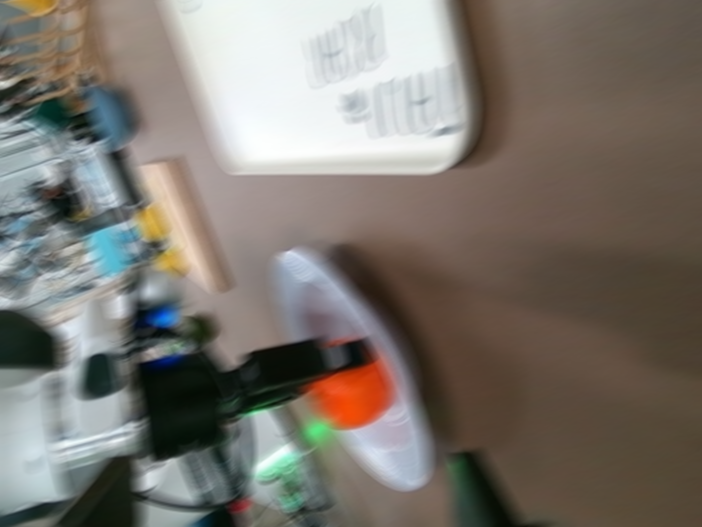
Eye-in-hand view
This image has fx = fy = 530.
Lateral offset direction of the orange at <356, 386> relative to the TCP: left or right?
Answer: right
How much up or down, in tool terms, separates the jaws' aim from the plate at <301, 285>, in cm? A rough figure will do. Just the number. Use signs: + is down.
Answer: -1
